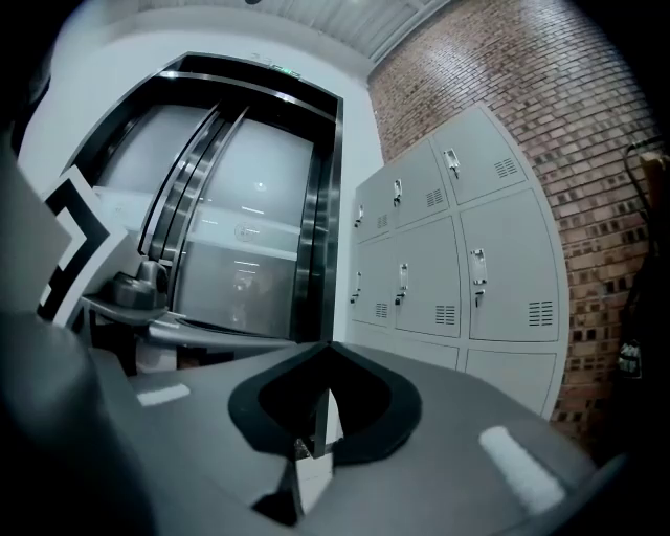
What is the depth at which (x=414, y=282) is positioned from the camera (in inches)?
22.76

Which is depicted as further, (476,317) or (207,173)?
(207,173)

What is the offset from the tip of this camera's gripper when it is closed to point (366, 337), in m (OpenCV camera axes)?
(0.168, 0.302, 0.625)

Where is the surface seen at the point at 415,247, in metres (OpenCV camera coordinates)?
(0.328, -0.074, 0.599)

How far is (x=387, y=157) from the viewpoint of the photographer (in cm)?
139.2

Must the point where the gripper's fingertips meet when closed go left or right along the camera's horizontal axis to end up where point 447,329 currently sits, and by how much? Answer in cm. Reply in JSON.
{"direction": "right", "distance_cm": 37.5}

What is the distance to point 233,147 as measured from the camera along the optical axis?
0.886m

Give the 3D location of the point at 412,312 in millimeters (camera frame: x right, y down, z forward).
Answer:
(300, 178, 554)

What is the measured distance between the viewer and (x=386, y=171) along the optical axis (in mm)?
809

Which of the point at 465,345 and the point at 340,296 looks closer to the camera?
the point at 465,345

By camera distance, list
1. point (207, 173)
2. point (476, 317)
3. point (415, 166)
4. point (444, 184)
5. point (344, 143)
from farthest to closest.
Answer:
point (344, 143) > point (207, 173) > point (415, 166) > point (444, 184) > point (476, 317)

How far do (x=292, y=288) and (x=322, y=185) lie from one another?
0.799 metres

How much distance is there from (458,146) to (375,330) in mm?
882

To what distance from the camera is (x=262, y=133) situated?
1.010 meters

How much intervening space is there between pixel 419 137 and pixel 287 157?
3.798 ft

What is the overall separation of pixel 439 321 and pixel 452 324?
0.048 m

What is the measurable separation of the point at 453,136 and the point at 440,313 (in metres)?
0.724

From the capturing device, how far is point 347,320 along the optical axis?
2.908 ft

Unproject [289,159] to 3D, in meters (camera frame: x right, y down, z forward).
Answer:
(-0.361, -0.856, 1.110)

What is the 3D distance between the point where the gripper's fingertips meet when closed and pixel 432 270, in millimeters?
550

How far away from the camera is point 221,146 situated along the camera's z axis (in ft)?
2.715

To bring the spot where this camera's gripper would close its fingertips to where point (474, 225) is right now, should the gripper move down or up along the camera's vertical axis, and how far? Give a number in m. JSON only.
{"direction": "up", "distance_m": 0.183}

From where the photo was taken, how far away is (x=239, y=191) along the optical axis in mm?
885

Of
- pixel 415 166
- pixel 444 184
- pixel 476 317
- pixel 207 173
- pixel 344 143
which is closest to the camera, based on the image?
pixel 476 317

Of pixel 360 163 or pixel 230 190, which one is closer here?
pixel 230 190

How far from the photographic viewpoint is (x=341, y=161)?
3.558 ft

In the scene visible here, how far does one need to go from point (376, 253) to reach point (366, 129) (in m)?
1.597
